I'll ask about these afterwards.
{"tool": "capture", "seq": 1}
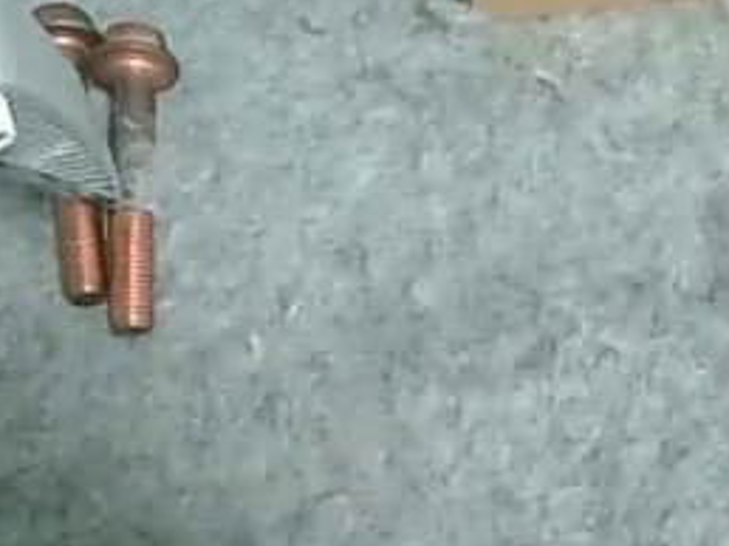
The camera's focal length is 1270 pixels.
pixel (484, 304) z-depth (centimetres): 27.0
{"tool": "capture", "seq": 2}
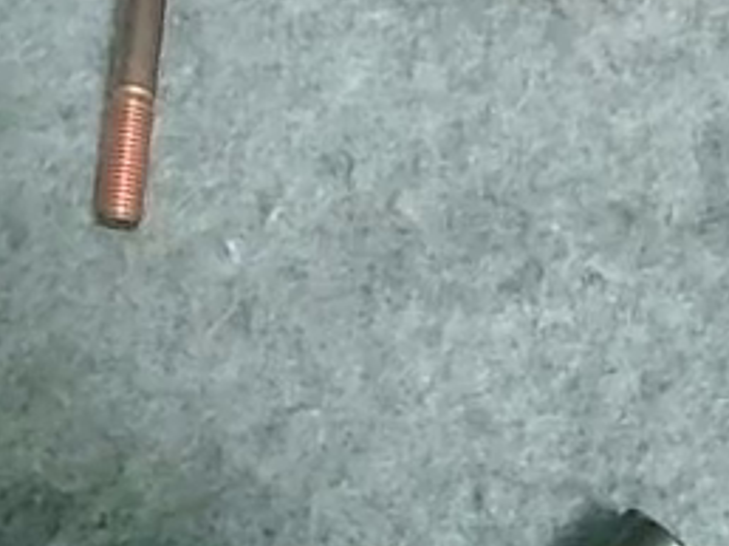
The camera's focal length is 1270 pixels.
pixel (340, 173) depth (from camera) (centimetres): 27.6
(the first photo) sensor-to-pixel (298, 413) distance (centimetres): 26.5
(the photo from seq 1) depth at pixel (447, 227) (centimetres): 28.1
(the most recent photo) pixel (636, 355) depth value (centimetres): 25.0
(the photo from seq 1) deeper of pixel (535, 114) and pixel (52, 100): pixel (535, 114)
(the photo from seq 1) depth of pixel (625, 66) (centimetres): 29.5
